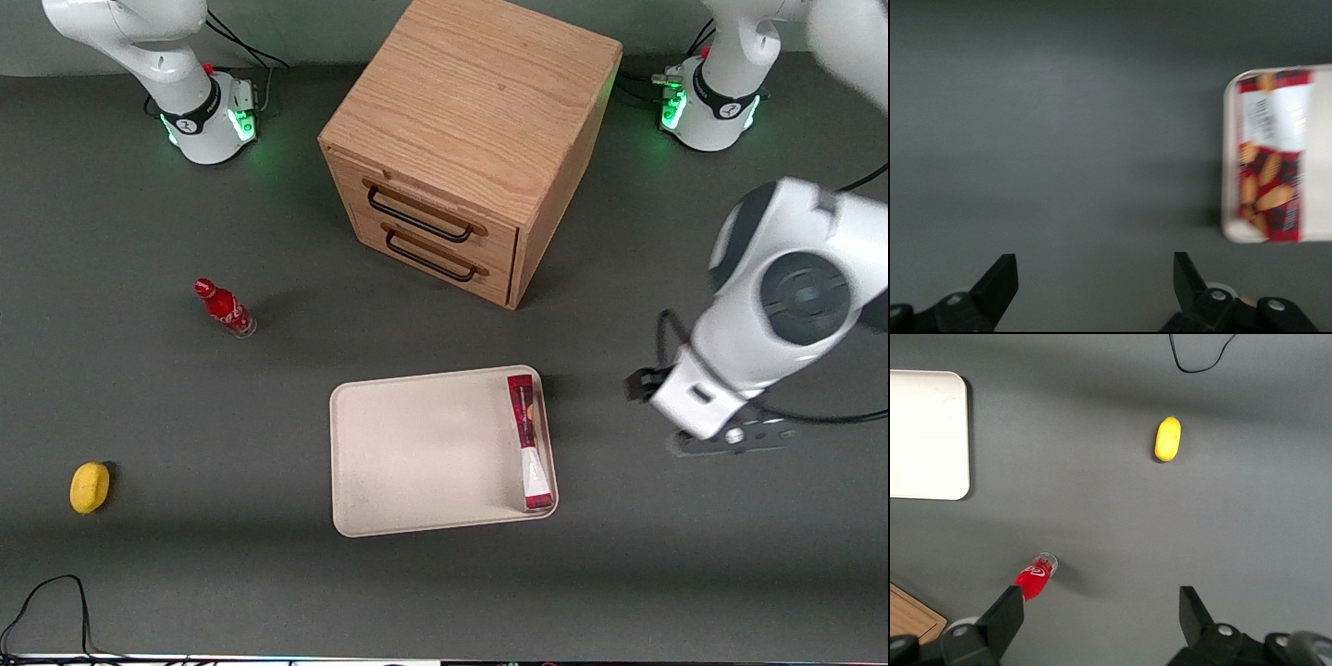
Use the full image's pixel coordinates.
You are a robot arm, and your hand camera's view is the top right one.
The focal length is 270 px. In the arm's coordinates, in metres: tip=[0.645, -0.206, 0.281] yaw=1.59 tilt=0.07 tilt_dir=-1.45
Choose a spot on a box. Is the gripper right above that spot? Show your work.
Box: at (1272, 155)
Where the gripper would land: (1116, 172)
Gap right in the picture ~ 0.204 m
Gap up in the picture ~ 0.036 m
Picture right, in the arm's axes = (cos(yaw), sin(yaw)) = (cos(1.59), sin(1.59)) = (-0.019, 1.000)
Picture up, in the arm's axes = (-sin(yaw), cos(yaw)) = (-1.000, -0.019)
Move = gap right * picture right + gap up * picture up = 0.204 * (-0.019, 1.000) + 0.036 * (-1.000, -0.019) = (-0.040, 0.203) m
New position = tip + move = (0.645, -0.206) + (-0.040, 0.203) = (0.605, -0.003) m
Distance to move = sqrt((-0.040)**2 + 0.203**2) = 0.207 m
Lined up (within 0.02 m)? 0.207 >= 0.02, so no
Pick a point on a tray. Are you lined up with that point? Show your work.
Tray: at (1228, 159)
Where the gripper would land: (1116, 172)
Gap right in the picture ~ 0.175 m
Gap up in the picture ~ 0.021 m
Picture right, in the arm's axes = (cos(yaw), sin(yaw)) = (cos(1.59), sin(1.59)) = (-0.019, 1.000)
Picture up, in the arm's axes = (-sin(yaw), cos(yaw)) = (-1.000, -0.019)
Move = gap right * picture right + gap up * picture up = 0.175 * (-0.019, 1.000) + 0.021 * (-1.000, -0.019) = (-0.024, 0.175) m
New position = tip + move = (0.645, -0.206) + (-0.024, 0.175) = (0.621, -0.031) m
Distance to move = sqrt((-0.024)**2 + 0.175**2) = 0.177 m
Lined up (within 0.02 m)? 0.177 >= 0.02, so no
